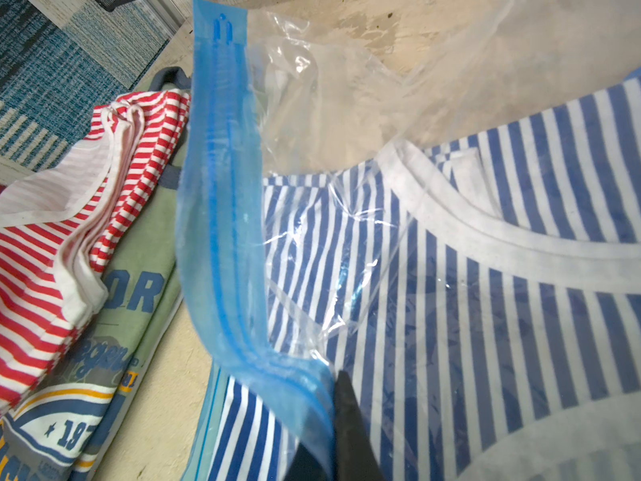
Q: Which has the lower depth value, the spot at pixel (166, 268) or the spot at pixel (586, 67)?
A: spot at pixel (586, 67)
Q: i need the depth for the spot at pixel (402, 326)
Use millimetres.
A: 132
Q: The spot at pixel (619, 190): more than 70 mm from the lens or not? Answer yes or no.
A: Yes
